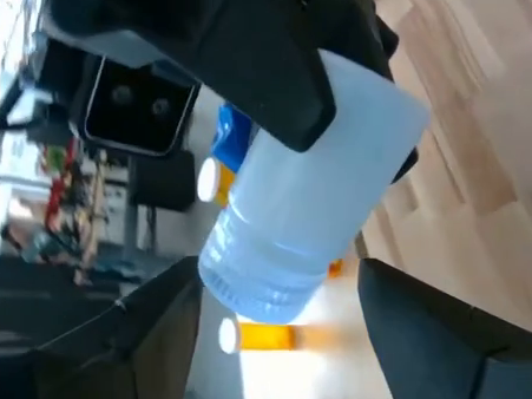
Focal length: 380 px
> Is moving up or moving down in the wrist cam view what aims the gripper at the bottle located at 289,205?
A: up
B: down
A: up
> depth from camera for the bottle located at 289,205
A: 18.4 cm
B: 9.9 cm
B: 9.9 cm
